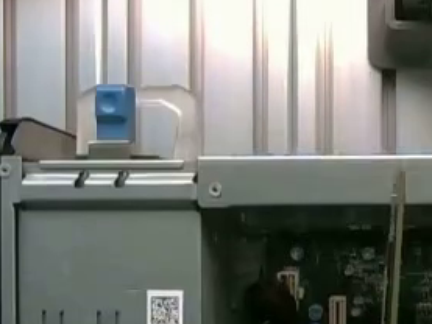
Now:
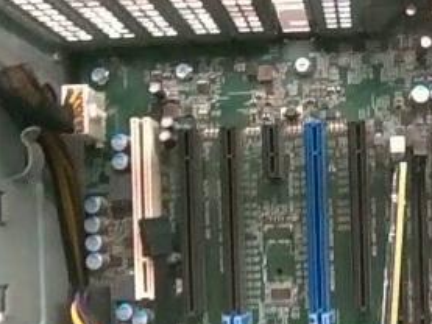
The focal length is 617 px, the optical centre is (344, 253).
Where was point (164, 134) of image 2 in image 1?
[355, 311]
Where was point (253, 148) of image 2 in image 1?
[424, 320]
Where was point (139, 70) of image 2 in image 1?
[329, 249]
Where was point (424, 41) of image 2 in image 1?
out of view
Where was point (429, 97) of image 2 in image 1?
out of view
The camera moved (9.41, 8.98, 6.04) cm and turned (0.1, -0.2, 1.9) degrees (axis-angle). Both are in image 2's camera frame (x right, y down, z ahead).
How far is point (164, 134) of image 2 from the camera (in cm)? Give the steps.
Same point in image 1: (355, 311)
Lens distortion: small
With the camera's turn undone = (355, 311) rotated by (-0.1, 0.2, -1.9) degrees = (359, 312)
Shift in x = 359 - 164 = 195 px
Pixels from centre = 359 - 344 = 15 px
Depth = (focal length * move right - pixels from centre * move ahead) / shift = (617 * 9.41 - 15 * 6.04) / 195 = (5805.97 - 90.6) / 195 = 5715.37 / 195 = 29.3 cm
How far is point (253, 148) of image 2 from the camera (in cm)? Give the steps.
Same point in image 1: (424, 320)
Lens distortion: small
With the camera's turn undone = (424, 320) rotated by (-0.1, 0.2, -1.9) degrees = (428, 318)
Shift in x = 428 - 253 = 175 px
Pixels from centre = 428 - 344 = 84 px
Depth = (focal length * move right - pixels from centre * move ahead) / shift = (617 * 9.41 - 84 * 6.04) / 175 = (5805.97 - 507.36) / 175 = 5298.61 / 175 = 30.3 cm
